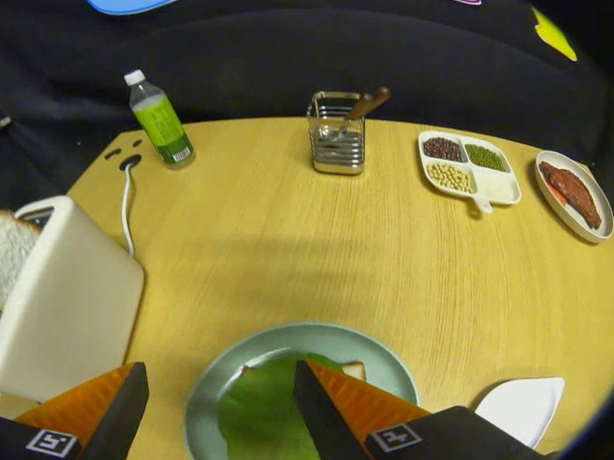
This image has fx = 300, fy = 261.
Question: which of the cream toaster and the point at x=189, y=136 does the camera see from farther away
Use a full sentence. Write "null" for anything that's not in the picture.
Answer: Checking the cream toaster against the point at x=189, y=136, the farther from the camera turns out to be the point at x=189, y=136.

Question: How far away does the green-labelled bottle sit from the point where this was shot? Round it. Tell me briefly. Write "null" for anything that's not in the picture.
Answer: The green-labelled bottle is at a depth of 0.43m.

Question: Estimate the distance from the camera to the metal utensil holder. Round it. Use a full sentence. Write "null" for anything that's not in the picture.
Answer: The photo places the metal utensil holder at a depth of 0.41m.

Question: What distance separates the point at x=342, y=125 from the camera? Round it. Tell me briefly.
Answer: From the lens, the point at x=342, y=125 is about 0.40m away.

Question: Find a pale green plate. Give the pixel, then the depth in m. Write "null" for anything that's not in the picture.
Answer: x=215, y=388, 0.23m

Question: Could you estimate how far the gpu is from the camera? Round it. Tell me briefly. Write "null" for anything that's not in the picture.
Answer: null

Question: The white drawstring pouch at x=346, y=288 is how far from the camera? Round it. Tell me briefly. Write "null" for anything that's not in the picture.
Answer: null

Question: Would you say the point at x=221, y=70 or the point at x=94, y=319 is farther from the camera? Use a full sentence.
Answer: Between the point at x=94, y=319 and the point at x=221, y=70, the one that lies farther from the camera is the point at x=221, y=70.

